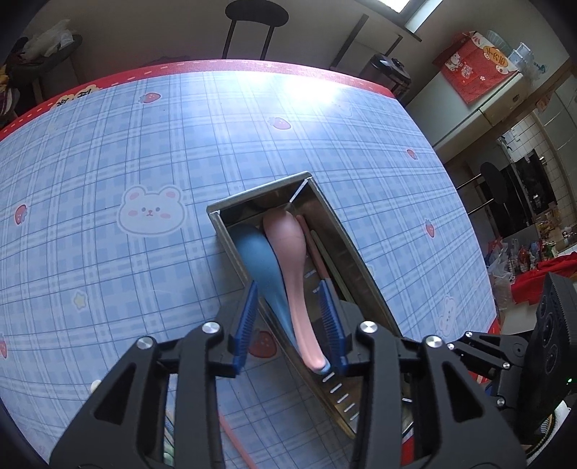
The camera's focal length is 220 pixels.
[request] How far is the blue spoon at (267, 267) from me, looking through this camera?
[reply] 172 mm.
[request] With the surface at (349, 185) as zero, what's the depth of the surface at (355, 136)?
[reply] 47 mm.
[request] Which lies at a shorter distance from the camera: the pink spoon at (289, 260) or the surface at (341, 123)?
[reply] The pink spoon at (289, 260).
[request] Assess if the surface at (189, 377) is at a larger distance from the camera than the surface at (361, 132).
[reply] Nope.
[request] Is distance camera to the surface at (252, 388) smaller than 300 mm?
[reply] Yep.
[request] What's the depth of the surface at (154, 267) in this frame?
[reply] 158 mm.
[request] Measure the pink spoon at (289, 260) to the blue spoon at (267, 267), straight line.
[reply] 20 mm.
